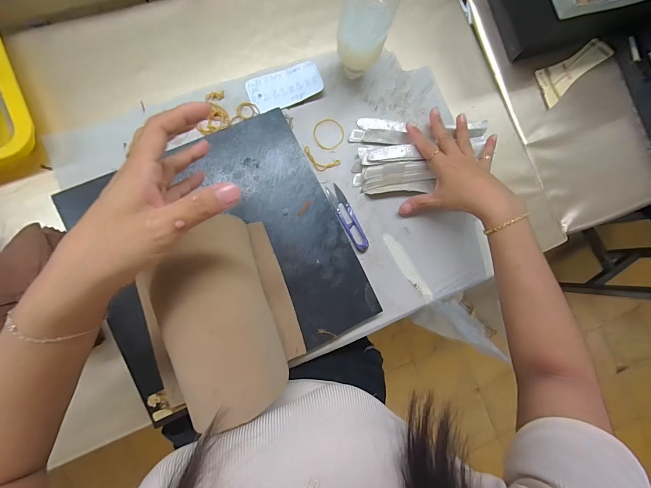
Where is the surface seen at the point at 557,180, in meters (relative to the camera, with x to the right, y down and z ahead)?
(0.368, -0.101, 0.503)

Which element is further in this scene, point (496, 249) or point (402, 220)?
point (402, 220)

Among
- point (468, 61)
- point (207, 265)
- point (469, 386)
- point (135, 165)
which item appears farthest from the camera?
point (469, 386)

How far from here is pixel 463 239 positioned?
453mm

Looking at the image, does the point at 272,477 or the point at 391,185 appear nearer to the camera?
the point at 272,477

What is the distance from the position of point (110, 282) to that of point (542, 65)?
0.64m

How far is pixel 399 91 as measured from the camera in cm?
47.1

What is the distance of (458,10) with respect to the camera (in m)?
0.50

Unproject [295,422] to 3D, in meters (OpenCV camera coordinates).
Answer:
(-0.025, 0.148, 0.265)

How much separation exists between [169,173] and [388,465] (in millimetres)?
274

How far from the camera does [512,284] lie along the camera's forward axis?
359mm

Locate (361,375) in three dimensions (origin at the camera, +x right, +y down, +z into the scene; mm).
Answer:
(54, 197, 474)

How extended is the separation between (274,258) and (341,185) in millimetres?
141

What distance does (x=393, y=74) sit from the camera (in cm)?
47.2

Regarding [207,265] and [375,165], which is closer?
[207,265]

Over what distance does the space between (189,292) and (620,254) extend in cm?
157.3

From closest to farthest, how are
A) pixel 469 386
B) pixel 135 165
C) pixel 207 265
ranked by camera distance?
1. pixel 135 165
2. pixel 207 265
3. pixel 469 386

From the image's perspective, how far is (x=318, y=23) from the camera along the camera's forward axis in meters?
0.46

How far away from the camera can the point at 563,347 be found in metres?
0.32

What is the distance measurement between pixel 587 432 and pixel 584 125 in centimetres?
49.1

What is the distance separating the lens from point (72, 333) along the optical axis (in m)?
0.21

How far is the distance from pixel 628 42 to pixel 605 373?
1.41 m

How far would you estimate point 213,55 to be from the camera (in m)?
0.45
